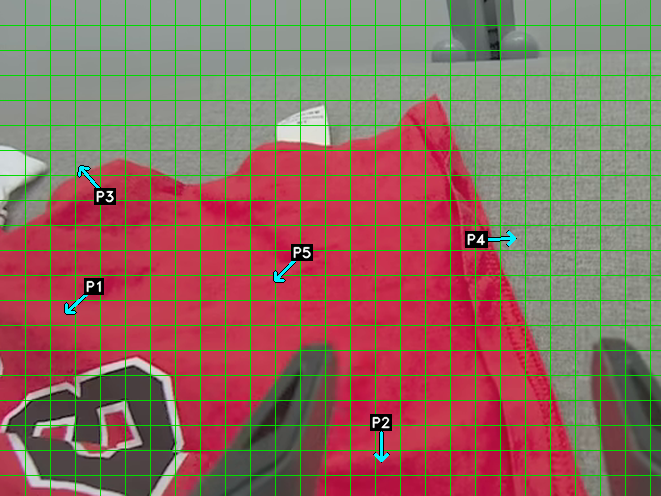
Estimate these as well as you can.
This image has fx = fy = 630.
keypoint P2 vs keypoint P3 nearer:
keypoint P2
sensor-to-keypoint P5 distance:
25.5 cm
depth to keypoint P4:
24.2 cm
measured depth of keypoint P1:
26.2 cm
